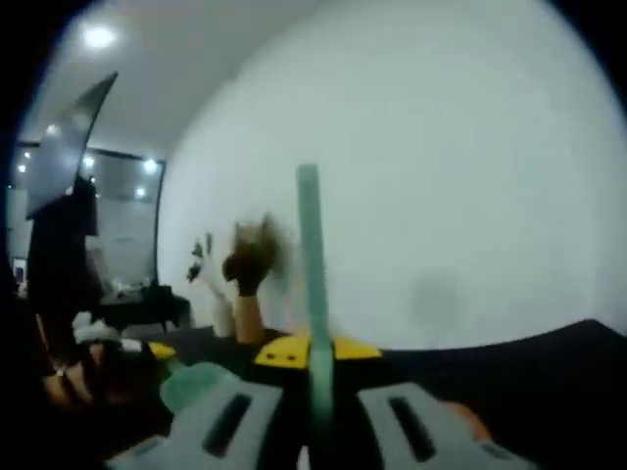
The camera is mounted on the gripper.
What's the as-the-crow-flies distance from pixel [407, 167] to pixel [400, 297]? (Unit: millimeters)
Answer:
290 mm
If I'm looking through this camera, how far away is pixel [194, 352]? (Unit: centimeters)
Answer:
38.7 cm
